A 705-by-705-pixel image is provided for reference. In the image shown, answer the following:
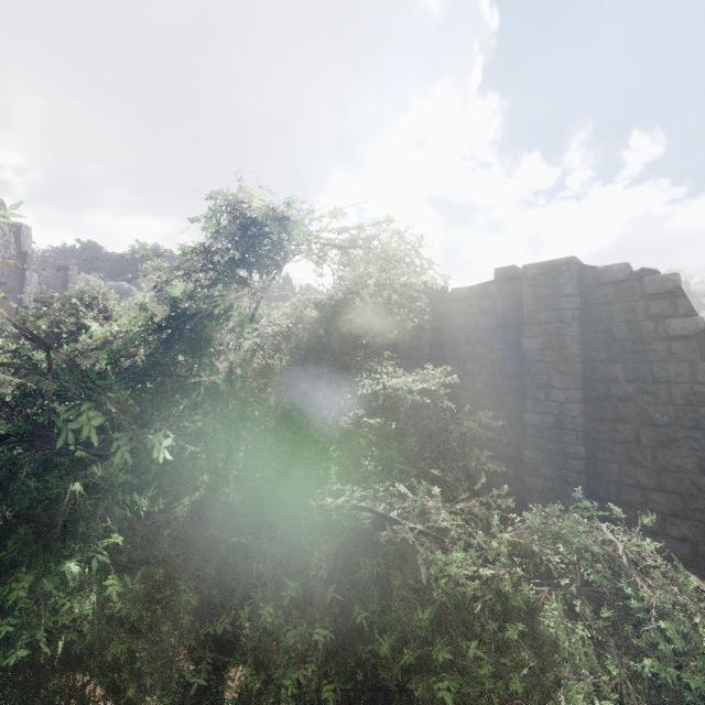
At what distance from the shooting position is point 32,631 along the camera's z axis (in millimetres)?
1721

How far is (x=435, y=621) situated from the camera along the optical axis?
243 cm

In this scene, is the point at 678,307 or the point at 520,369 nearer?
the point at 678,307

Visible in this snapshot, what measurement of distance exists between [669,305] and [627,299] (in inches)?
30.4

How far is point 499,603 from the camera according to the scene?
256 centimetres

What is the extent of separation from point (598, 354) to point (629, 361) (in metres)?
0.63

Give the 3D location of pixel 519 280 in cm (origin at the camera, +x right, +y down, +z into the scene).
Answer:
(479, -207, 1011)

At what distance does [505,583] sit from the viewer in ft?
8.59

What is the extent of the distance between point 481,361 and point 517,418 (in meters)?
1.90

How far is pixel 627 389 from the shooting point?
8234 mm

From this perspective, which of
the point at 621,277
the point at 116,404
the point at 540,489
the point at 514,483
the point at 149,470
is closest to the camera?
the point at 116,404

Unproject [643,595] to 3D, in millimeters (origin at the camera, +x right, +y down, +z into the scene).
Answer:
(1974, 1646, 2389)

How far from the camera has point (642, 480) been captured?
795cm

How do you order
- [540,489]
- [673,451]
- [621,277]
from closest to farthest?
[673,451]
[621,277]
[540,489]

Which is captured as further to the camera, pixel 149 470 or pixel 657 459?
pixel 657 459

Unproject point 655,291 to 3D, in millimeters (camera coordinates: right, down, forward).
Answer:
(6837, -1377, 7941)

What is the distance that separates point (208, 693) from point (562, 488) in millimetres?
8250

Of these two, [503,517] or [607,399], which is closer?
[607,399]

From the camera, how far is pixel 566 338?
8.83 meters

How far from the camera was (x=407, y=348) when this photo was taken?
1234 cm

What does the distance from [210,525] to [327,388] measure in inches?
74.7

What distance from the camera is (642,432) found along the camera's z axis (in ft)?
26.2

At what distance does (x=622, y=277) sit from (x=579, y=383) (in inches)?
107
